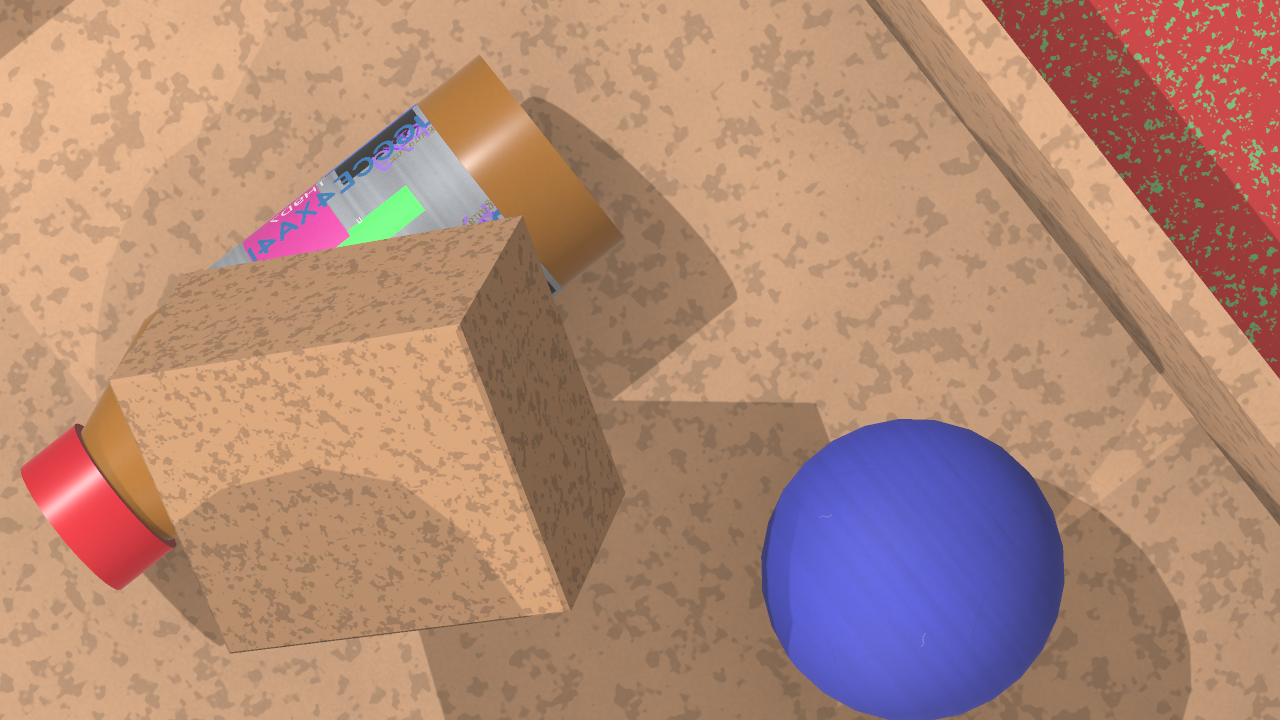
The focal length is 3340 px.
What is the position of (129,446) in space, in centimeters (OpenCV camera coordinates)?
(-9.4, 1.6, 61.7)

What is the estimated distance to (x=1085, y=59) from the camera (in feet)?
2.152

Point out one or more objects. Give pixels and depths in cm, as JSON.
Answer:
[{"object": "box", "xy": [373, 438], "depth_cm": 56.0}]

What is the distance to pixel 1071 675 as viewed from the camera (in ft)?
2.151

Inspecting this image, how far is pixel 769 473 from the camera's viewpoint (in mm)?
655

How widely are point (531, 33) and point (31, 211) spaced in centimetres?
10.4

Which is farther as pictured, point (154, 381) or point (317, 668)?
point (317, 668)

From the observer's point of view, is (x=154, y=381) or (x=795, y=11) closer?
(x=154, y=381)

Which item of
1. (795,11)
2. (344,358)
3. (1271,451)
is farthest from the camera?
(795,11)

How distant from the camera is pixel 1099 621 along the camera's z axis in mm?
655

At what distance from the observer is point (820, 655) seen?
611 mm

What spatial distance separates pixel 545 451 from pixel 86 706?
0.137 metres

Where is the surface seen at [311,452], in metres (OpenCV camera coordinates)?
(-0.056, 0.016, 0.565)

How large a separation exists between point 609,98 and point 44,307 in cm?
11.8

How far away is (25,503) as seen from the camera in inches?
25.78

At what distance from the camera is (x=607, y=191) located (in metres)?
0.654

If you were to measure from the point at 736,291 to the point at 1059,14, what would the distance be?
0.084 metres

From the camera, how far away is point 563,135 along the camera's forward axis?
0.653 meters
